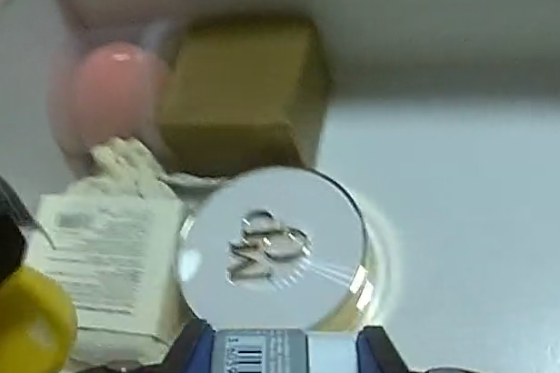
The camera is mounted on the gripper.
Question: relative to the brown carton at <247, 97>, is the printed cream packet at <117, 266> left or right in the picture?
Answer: Left.

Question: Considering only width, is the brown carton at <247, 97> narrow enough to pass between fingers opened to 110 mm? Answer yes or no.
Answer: Yes.

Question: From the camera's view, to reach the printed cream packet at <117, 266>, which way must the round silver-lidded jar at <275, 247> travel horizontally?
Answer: Left.

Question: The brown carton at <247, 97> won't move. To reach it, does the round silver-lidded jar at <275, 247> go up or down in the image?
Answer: Up.

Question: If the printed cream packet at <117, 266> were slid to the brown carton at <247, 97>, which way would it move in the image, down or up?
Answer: Up.

